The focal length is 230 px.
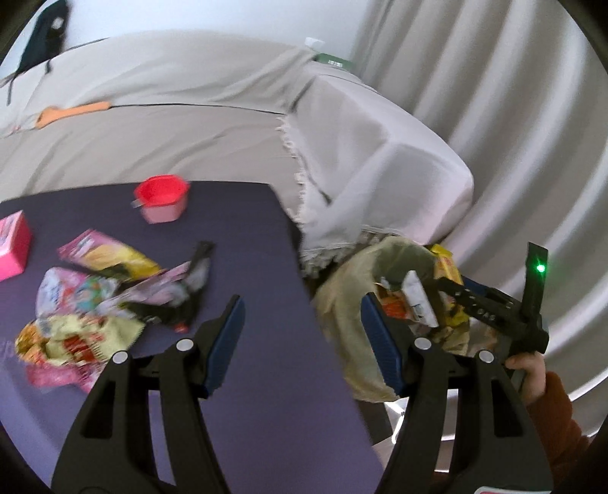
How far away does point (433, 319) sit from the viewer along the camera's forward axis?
0.27 metres

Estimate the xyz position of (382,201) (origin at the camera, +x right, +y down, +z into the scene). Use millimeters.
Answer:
(141, -72, 392)

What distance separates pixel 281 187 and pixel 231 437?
16.26 inches

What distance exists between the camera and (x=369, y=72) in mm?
719

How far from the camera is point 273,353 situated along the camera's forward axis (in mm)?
191

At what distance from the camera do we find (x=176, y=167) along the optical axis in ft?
1.26

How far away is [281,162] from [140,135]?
1.185ft

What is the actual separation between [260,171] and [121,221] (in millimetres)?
294

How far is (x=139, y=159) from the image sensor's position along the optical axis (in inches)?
14.30

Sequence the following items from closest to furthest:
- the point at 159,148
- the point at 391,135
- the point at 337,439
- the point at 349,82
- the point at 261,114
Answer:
1. the point at 337,439
2. the point at 391,135
3. the point at 159,148
4. the point at 349,82
5. the point at 261,114

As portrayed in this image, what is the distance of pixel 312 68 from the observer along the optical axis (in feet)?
2.04

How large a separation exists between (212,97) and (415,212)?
735 millimetres

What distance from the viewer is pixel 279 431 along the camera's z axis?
0.14m

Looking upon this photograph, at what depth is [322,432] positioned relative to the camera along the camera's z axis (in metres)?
0.15

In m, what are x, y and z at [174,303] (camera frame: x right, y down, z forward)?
(-0.110, 0.052, 0.174)

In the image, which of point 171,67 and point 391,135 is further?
point 171,67

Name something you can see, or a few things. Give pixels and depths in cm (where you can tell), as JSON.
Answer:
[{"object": "white milk carton", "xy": [418, 300], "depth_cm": 28.5}, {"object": "small red cup", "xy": [162, 196], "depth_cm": 27.1}, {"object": "grey cover", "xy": [380, 152], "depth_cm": 31.7}, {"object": "pink box", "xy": [13, 247]}, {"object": "dark purple table", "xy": [262, 243], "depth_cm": 28.1}]

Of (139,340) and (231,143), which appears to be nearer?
(139,340)
